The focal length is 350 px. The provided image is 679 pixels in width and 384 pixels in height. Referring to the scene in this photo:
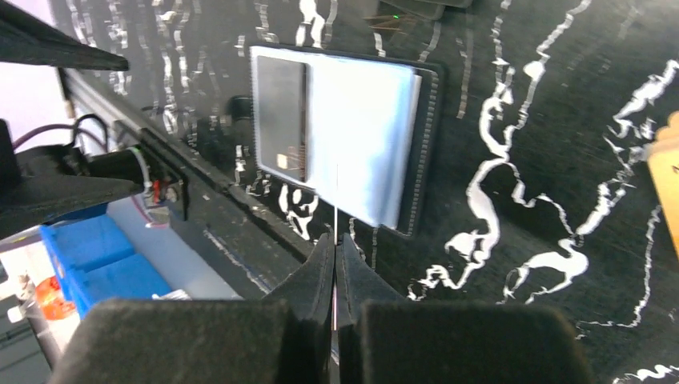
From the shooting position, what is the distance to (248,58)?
0.891 ft

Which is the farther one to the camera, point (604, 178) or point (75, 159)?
point (75, 159)

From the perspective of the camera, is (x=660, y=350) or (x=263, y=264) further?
(x=263, y=264)

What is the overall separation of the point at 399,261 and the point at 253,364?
0.701 ft

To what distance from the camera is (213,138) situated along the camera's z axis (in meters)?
0.346

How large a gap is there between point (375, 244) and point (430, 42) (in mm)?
134

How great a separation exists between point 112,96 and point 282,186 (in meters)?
0.370

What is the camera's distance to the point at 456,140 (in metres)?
0.183

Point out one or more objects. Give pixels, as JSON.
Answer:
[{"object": "orange card", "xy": [664, 169]}, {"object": "thin card", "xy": [335, 209]}]

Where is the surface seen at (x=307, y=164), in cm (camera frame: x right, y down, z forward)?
(-2.3, -2.3, 25.3)

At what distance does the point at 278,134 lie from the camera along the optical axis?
26.2 centimetres

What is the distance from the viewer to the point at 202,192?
16.11 inches

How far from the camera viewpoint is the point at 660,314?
0.148 meters

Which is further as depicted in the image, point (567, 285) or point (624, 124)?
point (567, 285)

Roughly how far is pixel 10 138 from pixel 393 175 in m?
0.246

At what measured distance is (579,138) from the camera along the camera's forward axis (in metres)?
0.147

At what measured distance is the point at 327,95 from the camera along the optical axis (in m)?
0.219

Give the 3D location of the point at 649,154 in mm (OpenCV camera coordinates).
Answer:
(110, -14, 122)
